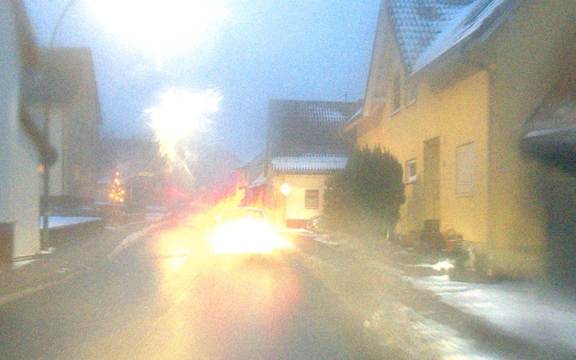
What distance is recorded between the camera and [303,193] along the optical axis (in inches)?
1493

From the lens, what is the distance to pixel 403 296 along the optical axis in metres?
11.7

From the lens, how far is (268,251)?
17061 millimetres

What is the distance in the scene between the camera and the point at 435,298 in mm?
11730

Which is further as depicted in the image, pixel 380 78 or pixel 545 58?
pixel 380 78

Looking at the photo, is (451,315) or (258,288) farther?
(258,288)

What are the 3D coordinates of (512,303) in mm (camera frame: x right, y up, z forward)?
(3425, -1797, 10750)

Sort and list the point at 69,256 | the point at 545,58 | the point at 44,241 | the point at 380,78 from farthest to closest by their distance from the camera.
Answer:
1. the point at 380,78
2. the point at 44,241
3. the point at 69,256
4. the point at 545,58

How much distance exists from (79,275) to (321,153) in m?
24.7

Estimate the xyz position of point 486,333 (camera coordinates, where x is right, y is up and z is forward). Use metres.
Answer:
(2.32, -1.71, 8.19)

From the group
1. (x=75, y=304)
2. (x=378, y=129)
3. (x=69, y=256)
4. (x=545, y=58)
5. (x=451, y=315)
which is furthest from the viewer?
(x=378, y=129)

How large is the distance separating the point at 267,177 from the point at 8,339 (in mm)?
29798

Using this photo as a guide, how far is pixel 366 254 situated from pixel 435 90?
469 cm

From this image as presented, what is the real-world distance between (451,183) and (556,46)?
4.20m

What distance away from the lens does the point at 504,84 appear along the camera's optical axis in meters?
14.7

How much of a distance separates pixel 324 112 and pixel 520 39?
27.0m

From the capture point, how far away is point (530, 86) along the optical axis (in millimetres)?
14740

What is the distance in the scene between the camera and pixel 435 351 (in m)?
7.22

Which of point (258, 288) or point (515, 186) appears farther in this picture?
point (258, 288)

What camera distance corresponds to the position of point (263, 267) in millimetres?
16897

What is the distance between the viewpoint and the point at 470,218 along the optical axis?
1615 cm

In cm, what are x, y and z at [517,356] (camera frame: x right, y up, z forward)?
(225, -165, 689)

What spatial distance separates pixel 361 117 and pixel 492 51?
11100 millimetres
